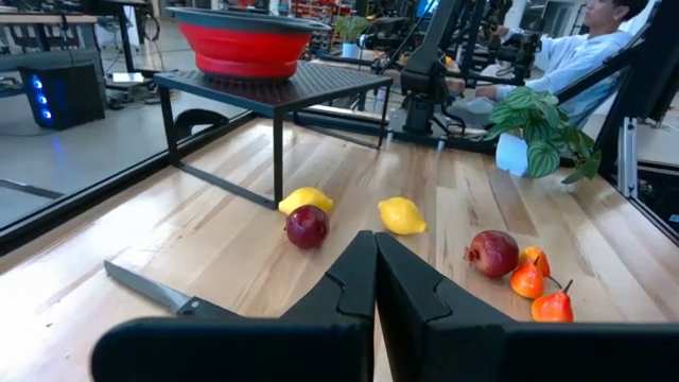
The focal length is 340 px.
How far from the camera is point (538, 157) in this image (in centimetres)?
53.0

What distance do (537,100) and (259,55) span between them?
45.4 cm

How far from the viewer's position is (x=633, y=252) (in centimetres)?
43.7

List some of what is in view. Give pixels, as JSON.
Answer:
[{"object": "person", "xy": [594, 42]}]

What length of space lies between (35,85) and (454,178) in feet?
12.22

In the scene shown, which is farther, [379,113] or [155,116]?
[155,116]

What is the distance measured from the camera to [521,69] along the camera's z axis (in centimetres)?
165.5

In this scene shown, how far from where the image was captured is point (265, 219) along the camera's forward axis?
0.43m

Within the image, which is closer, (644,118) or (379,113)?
(644,118)

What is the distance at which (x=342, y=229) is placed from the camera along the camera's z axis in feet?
1.39

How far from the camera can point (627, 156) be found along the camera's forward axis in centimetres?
61.0

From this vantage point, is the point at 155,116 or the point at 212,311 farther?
the point at 155,116

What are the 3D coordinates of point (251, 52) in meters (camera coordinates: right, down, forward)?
(-0.113, -0.178, 0.430)

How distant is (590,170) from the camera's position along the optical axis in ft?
1.97

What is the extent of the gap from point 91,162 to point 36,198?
54.9 cm

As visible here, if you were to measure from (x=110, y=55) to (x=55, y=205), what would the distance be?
15.932 feet

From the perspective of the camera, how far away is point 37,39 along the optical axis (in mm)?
3227

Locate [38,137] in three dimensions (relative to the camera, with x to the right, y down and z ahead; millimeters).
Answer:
(-2599, -486, 2913)
